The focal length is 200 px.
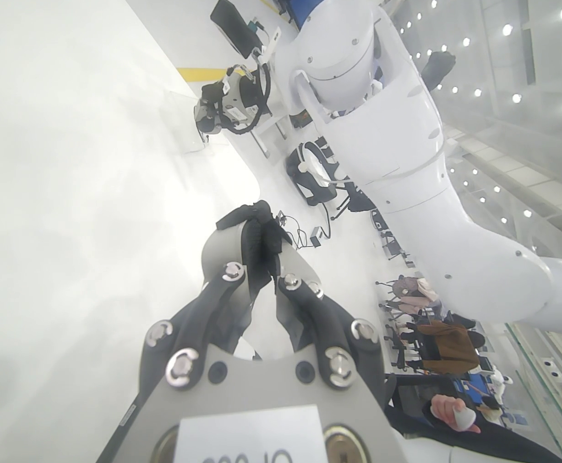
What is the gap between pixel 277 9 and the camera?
400.5cm

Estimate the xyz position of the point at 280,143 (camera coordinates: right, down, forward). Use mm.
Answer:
(-25, -1012, 2330)

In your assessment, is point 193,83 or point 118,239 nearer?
point 118,239

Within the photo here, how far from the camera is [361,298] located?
9.607 ft

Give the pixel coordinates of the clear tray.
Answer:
[187, 123]

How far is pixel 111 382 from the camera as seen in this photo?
0.632 ft

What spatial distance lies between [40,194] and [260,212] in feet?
0.78

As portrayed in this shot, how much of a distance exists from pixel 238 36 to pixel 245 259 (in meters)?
0.35

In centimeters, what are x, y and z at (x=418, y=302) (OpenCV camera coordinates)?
(204.1, 105.6, 325.2)

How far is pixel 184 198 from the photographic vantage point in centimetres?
32.6

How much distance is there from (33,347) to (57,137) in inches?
8.48

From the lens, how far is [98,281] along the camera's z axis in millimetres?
206

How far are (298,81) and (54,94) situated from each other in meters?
0.29

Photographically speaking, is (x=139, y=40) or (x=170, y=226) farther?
(x=139, y=40)

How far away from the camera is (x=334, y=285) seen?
2345 millimetres

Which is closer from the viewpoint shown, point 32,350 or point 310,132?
point 32,350

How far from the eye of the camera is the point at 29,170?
185 millimetres

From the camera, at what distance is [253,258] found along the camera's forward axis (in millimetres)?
118
